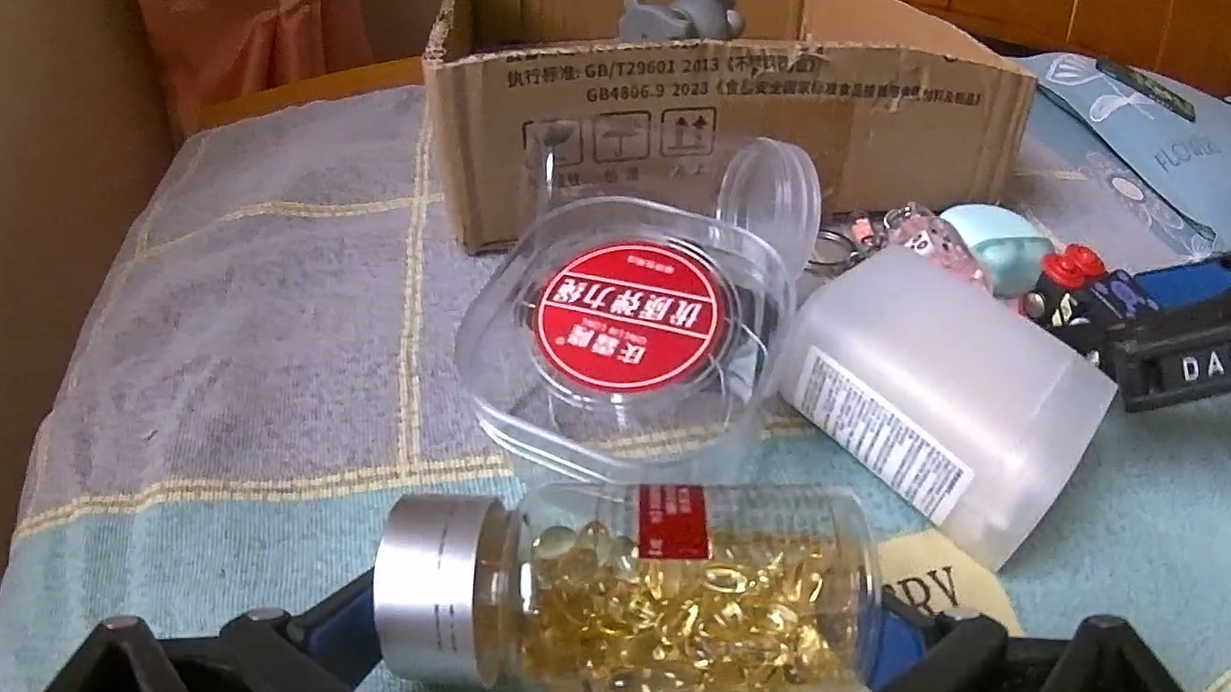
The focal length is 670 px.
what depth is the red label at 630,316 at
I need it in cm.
15.2
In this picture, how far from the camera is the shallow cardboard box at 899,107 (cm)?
22.6
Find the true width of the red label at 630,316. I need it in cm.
4.3
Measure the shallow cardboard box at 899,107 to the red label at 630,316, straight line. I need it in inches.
6.5
